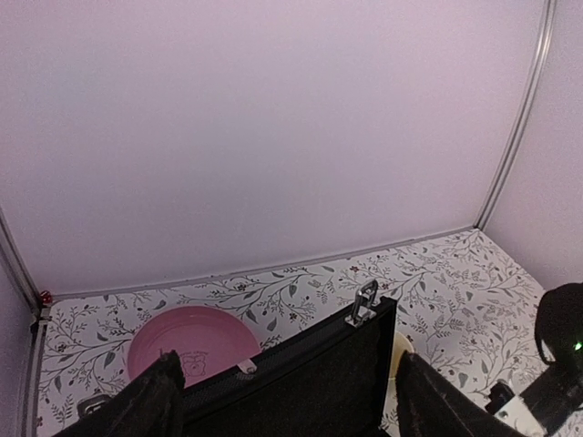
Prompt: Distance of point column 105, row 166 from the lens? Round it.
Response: ~40cm

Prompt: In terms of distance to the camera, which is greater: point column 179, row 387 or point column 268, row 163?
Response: point column 268, row 163

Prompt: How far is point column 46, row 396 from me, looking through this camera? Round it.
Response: ~30cm

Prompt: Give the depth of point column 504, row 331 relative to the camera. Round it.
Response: ~51cm

